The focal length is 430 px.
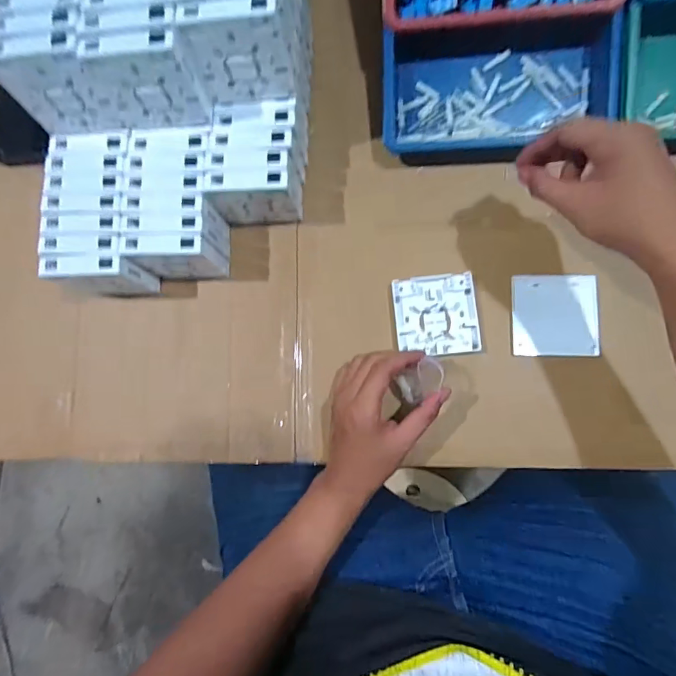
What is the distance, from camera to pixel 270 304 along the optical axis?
505 mm

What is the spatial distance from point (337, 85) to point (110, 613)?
1404 mm

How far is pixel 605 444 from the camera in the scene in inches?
17.19

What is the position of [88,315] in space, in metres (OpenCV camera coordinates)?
(-0.311, -0.028, 0.539)

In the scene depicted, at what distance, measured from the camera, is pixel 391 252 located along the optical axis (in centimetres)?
49.7

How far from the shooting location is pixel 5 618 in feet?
4.012

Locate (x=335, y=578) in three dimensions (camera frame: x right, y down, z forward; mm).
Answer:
(-3, 224, 401)

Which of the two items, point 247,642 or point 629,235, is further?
point 247,642

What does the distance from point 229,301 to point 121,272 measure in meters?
0.119

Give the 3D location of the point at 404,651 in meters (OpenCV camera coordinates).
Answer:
(0.051, 0.240, 0.331)

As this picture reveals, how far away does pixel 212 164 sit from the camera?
43.7cm

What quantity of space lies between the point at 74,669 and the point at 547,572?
1.366 m

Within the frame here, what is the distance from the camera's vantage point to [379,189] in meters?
0.503

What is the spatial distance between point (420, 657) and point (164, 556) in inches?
44.22

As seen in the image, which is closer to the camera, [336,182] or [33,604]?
[336,182]

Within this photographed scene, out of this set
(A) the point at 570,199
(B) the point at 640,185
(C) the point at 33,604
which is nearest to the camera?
(B) the point at 640,185

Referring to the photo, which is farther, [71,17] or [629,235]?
[71,17]

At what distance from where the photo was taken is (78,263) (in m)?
0.434

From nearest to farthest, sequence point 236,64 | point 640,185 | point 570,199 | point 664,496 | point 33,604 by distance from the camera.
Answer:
point 640,185 → point 570,199 → point 236,64 → point 664,496 → point 33,604

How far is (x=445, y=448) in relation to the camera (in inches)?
17.82

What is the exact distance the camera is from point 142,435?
516 mm

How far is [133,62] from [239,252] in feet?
0.672

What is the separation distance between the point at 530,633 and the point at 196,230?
1.539ft
